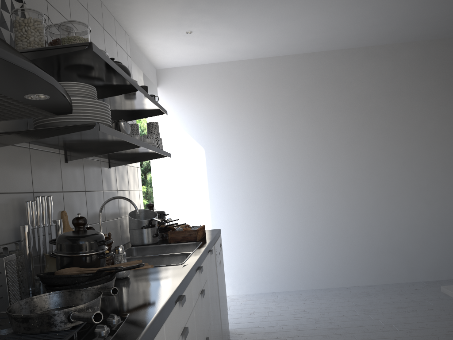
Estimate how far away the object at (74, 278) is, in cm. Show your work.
Endpoints: (37, 274), (122, 267)
Real span ≈ 29.6 cm
Apparent span = sqrt((122 - 37)^2 + (274 - 267)^2) = 85 px
Focal length ≈ 390 px
Depth = focal length * real span / apparent span = 390 * 29.6 / 85 = 135.8 cm
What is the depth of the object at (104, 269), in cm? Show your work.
Endpoints: (54, 273), (152, 265)
Real span ≈ 33.9 cm
Apparent span = sqrt((152 - 54)^2 + (273 - 265)^2) = 98 px
Depth = focal length * real span / apparent span = 390 * 33.9 / 98 = 134.9 cm
